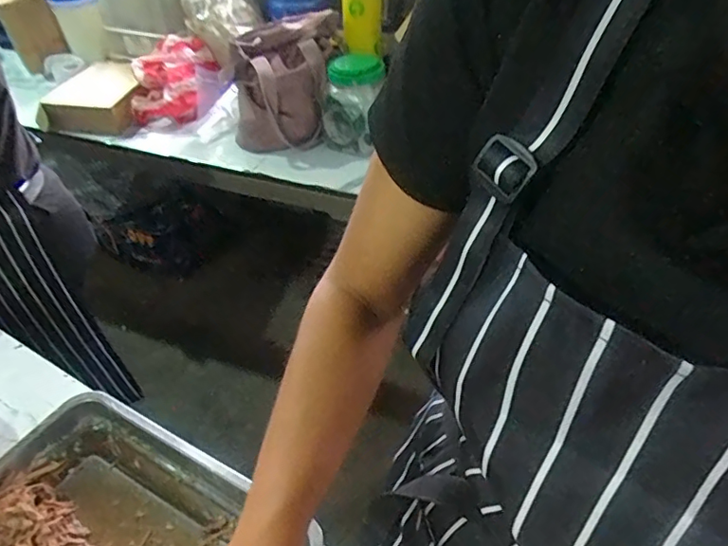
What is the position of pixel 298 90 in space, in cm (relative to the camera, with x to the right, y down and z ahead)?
(-14.8, -40.1, 121.8)

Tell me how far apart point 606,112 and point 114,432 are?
2.173 ft

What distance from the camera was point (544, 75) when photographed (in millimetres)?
217

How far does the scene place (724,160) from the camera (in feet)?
0.589

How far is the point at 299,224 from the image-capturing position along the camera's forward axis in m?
2.017

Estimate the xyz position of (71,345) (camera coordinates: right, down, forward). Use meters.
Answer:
(-0.545, 0.135, 0.969)

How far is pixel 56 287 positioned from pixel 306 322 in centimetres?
78.9

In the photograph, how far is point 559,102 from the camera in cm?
21.7

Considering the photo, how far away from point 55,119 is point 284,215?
80.6cm

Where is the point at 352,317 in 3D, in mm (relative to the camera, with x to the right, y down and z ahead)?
(-8, 29, 346)

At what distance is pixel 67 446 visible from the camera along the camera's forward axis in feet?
2.122

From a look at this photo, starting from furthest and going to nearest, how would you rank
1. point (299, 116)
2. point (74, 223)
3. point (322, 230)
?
point (322, 230) → point (299, 116) → point (74, 223)

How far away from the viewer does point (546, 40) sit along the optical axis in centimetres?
21.3

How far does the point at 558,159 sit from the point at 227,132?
1.277 metres

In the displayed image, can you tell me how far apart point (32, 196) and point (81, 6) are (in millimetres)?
922

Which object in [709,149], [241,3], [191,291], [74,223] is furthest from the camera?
[191,291]

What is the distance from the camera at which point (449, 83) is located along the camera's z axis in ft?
0.834

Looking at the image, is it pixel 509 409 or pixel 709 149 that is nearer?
pixel 709 149

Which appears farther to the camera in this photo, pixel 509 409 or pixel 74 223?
pixel 74 223

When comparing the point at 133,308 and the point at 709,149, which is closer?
the point at 709,149

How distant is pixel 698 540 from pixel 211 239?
1.822 meters

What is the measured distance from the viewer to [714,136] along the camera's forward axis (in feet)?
0.594

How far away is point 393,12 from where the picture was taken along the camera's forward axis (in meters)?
1.341
